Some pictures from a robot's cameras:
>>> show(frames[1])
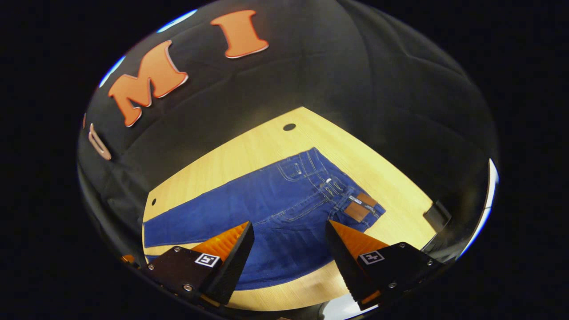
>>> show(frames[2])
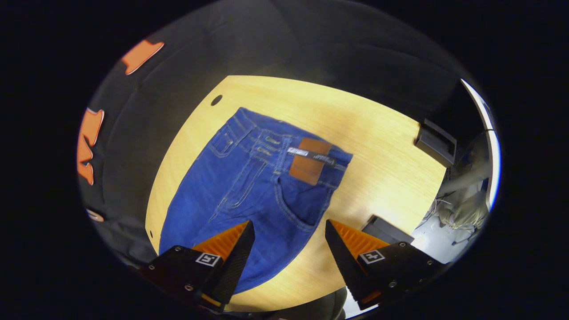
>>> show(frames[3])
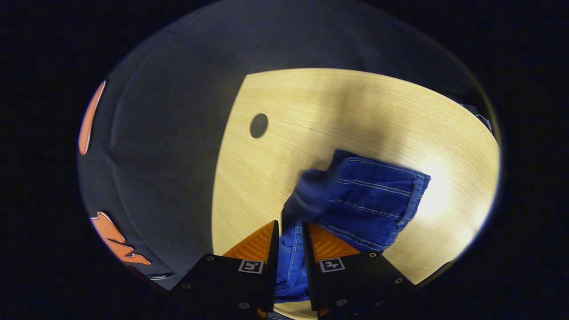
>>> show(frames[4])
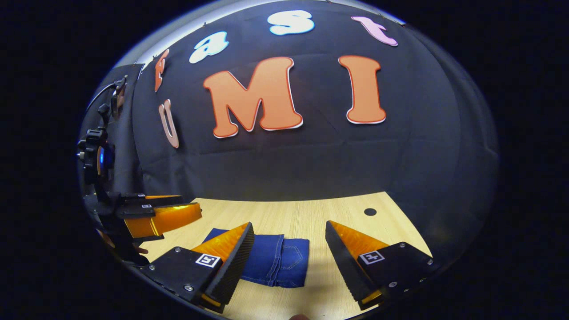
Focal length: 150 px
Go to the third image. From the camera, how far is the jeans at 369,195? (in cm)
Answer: 13.7
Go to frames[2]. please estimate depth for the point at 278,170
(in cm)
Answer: 21.8
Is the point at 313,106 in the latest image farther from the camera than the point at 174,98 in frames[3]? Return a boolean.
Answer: true
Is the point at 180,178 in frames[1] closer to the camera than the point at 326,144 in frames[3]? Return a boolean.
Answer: false
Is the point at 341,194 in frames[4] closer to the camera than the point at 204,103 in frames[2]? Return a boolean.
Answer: false
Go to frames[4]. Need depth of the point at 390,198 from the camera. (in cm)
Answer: 50.6
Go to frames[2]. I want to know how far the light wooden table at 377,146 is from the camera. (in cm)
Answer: 17.7
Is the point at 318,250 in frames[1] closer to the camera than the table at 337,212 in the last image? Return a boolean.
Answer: true
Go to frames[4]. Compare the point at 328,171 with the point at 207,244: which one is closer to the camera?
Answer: point at 207,244
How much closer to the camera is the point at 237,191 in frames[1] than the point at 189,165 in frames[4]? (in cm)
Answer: 27.1
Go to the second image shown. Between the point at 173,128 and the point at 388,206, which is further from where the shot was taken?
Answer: point at 173,128
